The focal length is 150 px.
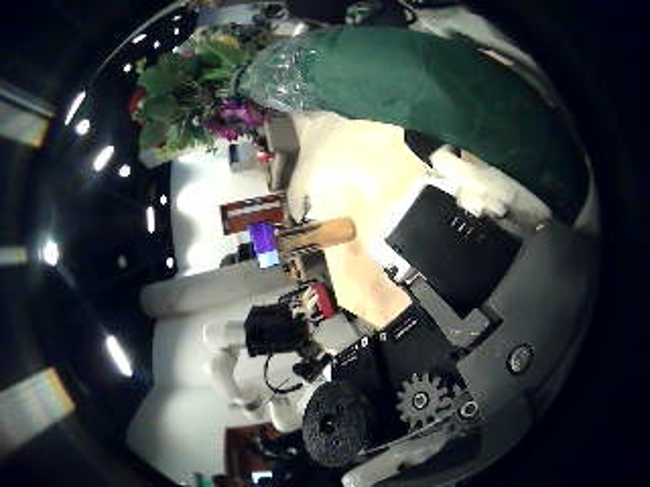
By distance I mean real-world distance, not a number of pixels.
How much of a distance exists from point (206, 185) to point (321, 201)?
4.388m

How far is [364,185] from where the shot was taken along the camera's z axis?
1.575 ft

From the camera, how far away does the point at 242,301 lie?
7.664ft

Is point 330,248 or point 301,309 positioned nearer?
point 301,309

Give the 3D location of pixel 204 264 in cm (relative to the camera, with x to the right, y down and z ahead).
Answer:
(-304.1, 65.4, 338.0)

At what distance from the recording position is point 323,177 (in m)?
0.716

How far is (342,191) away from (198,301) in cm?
277.9

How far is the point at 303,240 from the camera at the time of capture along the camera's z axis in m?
0.509

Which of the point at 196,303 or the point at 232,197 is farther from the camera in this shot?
the point at 232,197

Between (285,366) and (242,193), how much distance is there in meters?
4.109

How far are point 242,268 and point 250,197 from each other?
2412 millimetres

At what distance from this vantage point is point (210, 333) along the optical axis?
0.959ft

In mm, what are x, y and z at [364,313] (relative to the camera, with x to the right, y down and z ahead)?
(203, 342, 655)

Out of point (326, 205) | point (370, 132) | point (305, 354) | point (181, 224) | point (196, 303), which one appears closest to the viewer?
point (305, 354)

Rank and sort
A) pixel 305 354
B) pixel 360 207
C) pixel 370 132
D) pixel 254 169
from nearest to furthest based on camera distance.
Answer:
pixel 305 354 < pixel 370 132 < pixel 360 207 < pixel 254 169

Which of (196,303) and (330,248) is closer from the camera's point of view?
(330,248)

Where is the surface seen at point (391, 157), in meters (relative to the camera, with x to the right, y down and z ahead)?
(0.186, -0.218, 0.354)

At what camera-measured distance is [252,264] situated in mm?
2465

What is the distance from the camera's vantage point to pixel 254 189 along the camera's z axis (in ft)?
13.317

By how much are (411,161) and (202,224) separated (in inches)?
180.80

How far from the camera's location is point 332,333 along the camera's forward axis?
2071mm

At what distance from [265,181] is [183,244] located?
2875mm

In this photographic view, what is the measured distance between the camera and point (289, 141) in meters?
2.566
